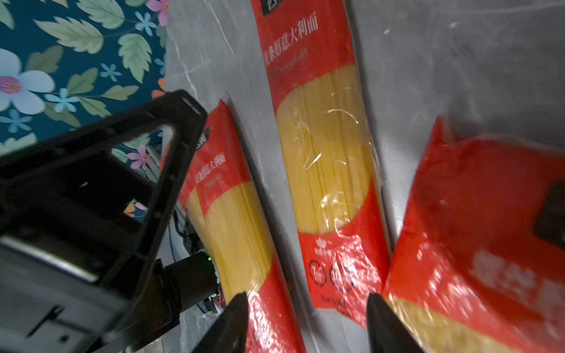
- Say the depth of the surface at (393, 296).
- 12.8 cm.
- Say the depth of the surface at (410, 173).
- 15.1 cm.
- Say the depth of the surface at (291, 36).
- 17.7 cm.
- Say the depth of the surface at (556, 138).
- 10.1 cm.
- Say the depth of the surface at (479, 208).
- 9.4 cm.
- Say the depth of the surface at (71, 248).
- 8.6 cm.
